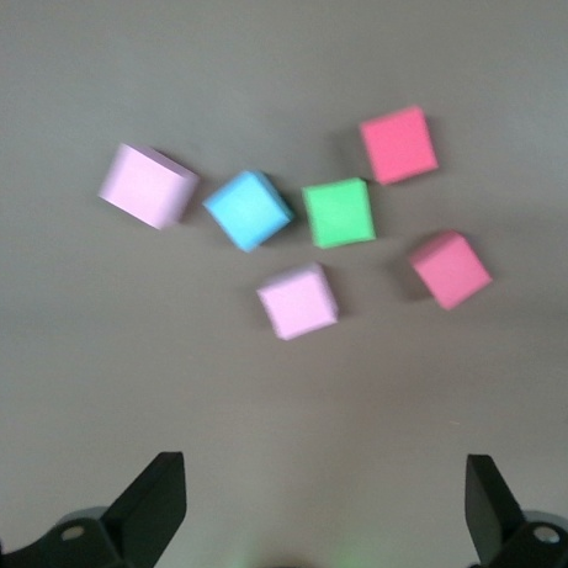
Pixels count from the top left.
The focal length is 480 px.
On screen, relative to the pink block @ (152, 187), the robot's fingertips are lower.
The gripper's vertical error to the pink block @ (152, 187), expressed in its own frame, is 0.15 meters up.
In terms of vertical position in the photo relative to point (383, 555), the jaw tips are further up.
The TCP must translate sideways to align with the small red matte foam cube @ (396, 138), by 0.05 meters to the right.
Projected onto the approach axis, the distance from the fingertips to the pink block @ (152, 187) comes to 0.34 meters.
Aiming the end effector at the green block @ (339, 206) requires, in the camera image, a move up.
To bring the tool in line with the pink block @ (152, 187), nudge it left.
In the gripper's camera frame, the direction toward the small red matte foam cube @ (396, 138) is up.
